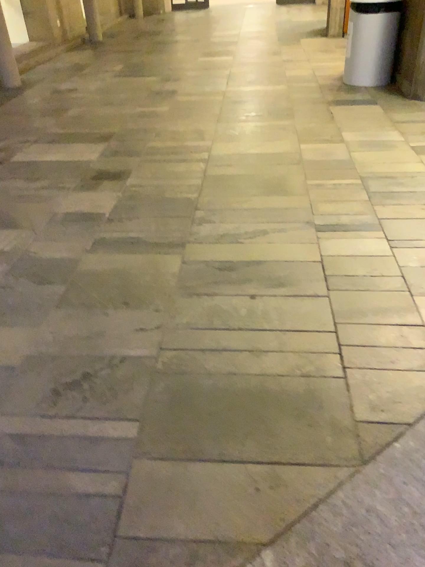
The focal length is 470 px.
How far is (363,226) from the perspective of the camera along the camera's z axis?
225cm

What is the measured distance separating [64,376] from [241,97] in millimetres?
3592

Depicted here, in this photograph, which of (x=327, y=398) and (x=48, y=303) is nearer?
(x=327, y=398)

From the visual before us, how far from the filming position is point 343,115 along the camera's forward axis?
3.77 m

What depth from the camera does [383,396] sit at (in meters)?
1.38

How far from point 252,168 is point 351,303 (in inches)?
55.5

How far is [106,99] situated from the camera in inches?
183

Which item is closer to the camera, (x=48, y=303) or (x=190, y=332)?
(x=190, y=332)

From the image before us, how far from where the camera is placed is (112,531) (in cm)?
110

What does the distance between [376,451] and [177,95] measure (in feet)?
13.5

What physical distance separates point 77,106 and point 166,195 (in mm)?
2396

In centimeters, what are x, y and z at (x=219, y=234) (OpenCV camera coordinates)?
(4, -20, 223)

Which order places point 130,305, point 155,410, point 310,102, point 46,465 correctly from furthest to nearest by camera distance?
point 310,102 > point 130,305 > point 155,410 > point 46,465

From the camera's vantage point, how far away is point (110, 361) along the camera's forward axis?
61.6 inches

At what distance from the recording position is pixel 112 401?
142 cm

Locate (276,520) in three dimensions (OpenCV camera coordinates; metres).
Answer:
(0.15, 0.57, 1.10)

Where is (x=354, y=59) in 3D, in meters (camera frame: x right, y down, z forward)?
(1.31, -2.00, 4.36)

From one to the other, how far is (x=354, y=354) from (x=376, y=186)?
1395 mm

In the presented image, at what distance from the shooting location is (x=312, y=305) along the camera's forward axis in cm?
176

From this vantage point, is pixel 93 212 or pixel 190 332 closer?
pixel 190 332

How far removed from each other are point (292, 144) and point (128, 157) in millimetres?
1118

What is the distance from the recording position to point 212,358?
155 cm

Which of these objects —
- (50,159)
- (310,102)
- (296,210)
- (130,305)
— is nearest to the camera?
(130,305)
